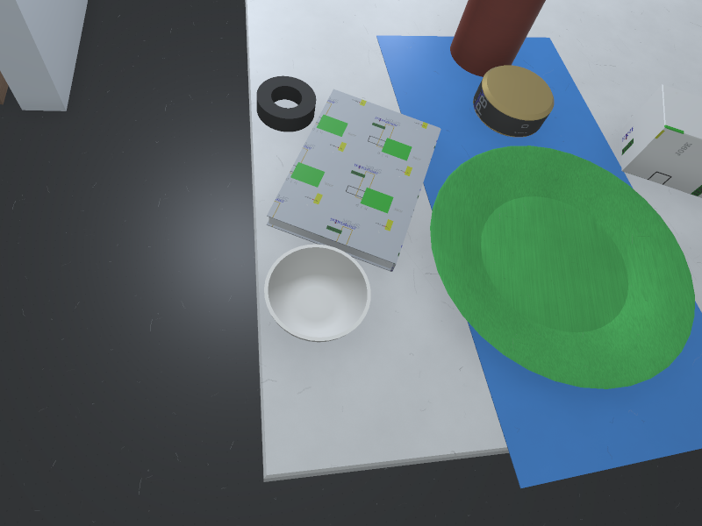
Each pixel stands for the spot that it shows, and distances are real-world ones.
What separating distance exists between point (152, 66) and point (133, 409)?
38.93 inches

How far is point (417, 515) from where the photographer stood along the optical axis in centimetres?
97.8

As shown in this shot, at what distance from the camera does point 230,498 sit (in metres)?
0.941

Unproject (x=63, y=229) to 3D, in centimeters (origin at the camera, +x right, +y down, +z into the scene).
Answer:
(-66.8, -7.9, 115.2)

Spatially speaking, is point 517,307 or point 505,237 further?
point 505,237

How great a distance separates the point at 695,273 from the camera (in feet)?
1.679

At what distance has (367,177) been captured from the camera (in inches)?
18.99

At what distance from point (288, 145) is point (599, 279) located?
33.7 cm

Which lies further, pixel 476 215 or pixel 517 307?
pixel 476 215

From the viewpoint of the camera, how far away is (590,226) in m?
0.513

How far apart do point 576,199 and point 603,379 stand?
20.0cm

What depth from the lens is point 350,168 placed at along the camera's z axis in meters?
0.484

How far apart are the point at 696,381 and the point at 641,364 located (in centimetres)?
6.7

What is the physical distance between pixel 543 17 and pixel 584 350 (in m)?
0.496

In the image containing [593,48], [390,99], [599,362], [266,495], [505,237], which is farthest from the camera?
[266,495]

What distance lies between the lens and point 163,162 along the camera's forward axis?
50.64 inches

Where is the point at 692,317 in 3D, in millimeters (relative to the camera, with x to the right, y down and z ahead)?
(316, 51, 458)

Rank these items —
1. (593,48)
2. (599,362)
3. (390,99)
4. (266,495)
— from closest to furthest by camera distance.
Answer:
(599,362) → (390,99) → (593,48) → (266,495)

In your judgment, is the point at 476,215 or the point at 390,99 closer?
the point at 476,215

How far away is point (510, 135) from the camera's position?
0.557 metres

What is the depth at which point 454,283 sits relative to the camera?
43.8 centimetres

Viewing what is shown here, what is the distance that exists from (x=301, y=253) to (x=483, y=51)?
347 millimetres

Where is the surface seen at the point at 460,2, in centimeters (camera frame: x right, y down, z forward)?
(14.9, -35.7, 67.7)
